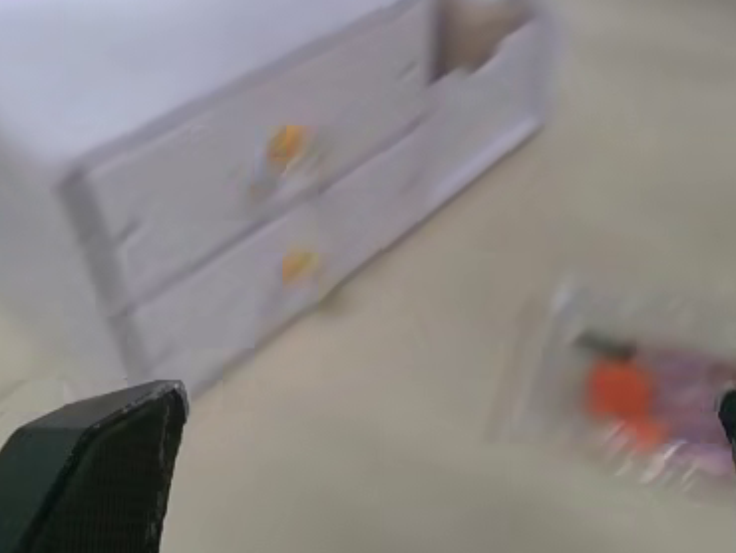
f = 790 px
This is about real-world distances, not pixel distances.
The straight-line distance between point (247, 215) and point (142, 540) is 204 mm.
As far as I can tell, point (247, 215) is 279 mm from the camera.
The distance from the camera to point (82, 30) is 293 mm.
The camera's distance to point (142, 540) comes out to 83 mm.
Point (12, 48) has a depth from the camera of 286 mm.
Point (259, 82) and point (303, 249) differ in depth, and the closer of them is point (259, 82).
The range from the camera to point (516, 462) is 282 mm.
